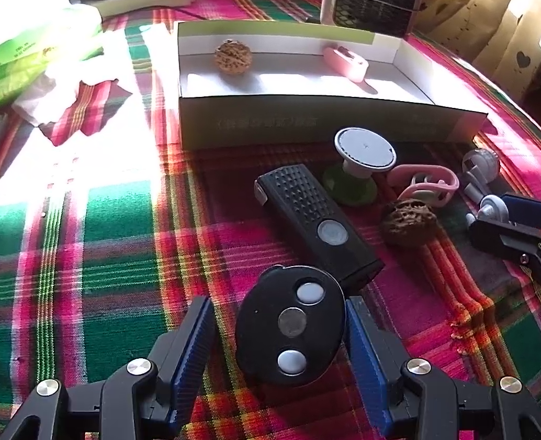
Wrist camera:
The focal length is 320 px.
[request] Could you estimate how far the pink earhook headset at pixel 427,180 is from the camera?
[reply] About 17.9 centimeters.
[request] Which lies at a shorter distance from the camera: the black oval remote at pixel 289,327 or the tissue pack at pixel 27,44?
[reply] The black oval remote is the nearer one.
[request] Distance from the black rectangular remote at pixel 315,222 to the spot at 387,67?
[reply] roughly 26.5 centimeters
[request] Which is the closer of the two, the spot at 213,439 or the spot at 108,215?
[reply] Looks like the spot at 213,439.
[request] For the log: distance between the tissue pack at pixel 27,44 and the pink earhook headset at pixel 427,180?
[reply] Approximately 35.4 centimeters.
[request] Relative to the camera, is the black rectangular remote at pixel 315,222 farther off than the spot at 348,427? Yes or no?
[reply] Yes
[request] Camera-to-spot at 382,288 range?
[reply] Roughly 14.4 centimeters.
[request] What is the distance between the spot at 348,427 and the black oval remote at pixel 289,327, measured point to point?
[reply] 4.9 centimeters or so.
